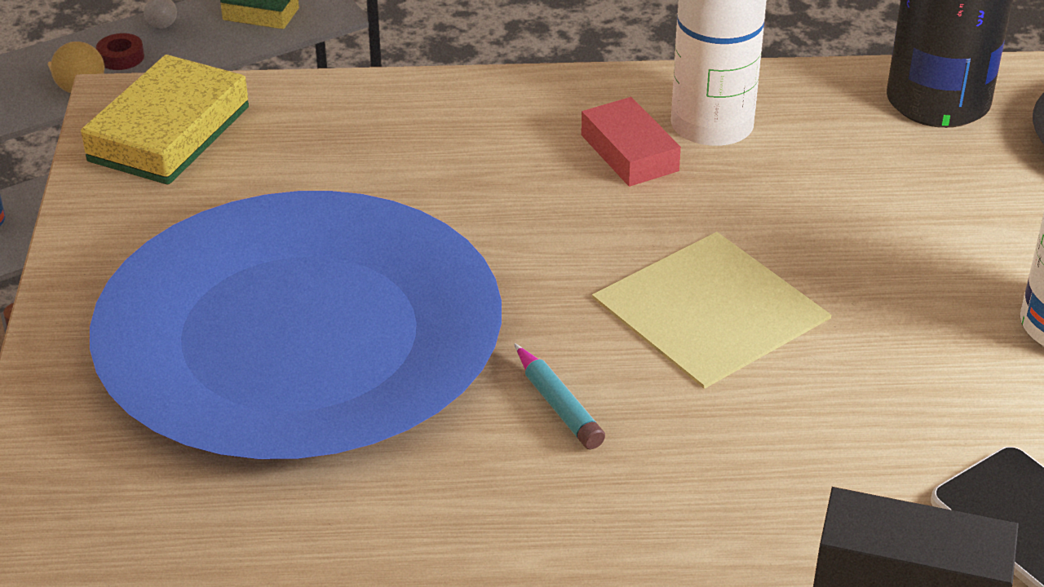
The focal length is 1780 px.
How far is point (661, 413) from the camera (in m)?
1.07
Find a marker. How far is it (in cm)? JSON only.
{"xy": [561, 400], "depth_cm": 105.5}
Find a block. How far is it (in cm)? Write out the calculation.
Pixel: (630, 141)
Edge pixels: (607, 162), (652, 119)
Apparent span = sqrt((652 - 607)^2 + (162 - 119)^2) = 62 px
Physical span: about 4.6 cm
Depth = focal length * physical span / apparent span = 1780 * 4.6 / 62 = 132.1 cm
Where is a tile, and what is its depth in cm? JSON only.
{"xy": [710, 308], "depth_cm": 113.5}
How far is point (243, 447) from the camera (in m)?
1.02
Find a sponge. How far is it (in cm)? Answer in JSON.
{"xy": [165, 119], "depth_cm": 125.4}
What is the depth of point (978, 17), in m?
1.23
